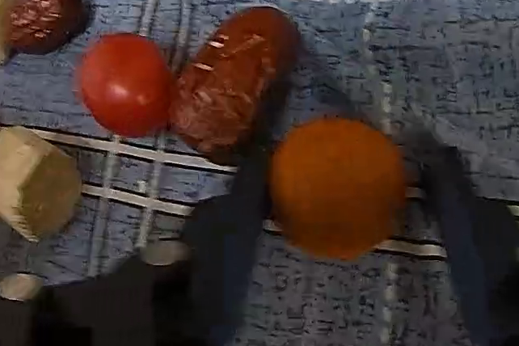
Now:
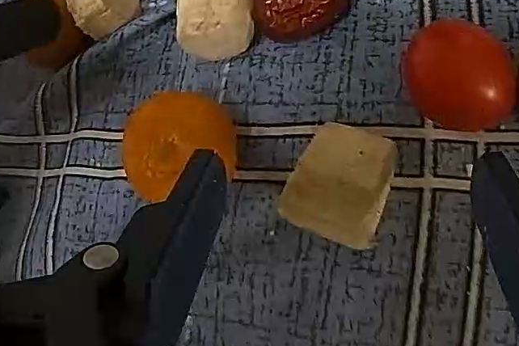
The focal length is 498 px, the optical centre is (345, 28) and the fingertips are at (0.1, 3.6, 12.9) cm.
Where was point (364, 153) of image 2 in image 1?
[22, 154]
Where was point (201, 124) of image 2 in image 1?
out of view
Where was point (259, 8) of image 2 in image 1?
[7, 22]
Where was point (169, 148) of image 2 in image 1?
out of view
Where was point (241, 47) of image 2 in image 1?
out of view
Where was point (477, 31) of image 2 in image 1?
[153, 50]
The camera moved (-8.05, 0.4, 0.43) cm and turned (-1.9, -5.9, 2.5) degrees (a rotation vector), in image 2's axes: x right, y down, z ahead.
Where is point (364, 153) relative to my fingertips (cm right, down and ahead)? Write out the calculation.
Match in image 1: (22, 154)
Lens distortion: too large to triangulate
Estimated depth ≈ 12.0 cm
Right of the camera = (x - centre x) · depth / focal length = (364 - 345) · 12.0 / 498 = 0.5 cm
Down from the camera = (y - centre y) · depth / focal length = (153 - 28) · 12.0 / 498 = 3.0 cm
From the fingertips = (right, down, depth) - fingertips = (0.5, 3.0, 12.0) - (0.1, 3.6, 12.9) = (0.4, -0.6, -0.9) cm
If I closed now, would that point be between the fingertips? yes
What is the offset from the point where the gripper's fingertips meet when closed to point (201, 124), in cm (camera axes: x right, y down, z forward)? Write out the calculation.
Match in image 1: out of view, so can't triangulate
Estimated depth ≈ 13.8 cm
Right of the camera ≈ -4.2 cm
Down from the camera ≈ 2.8 cm
From the fingertips = (right, down, depth) - fingertips = (-4.2, 2.8, 13.8) - (0.1, 3.6, 12.9) = (-4.3, -0.8, 0.9) cm
If I closed now, would that point be between the fingertips? maybe
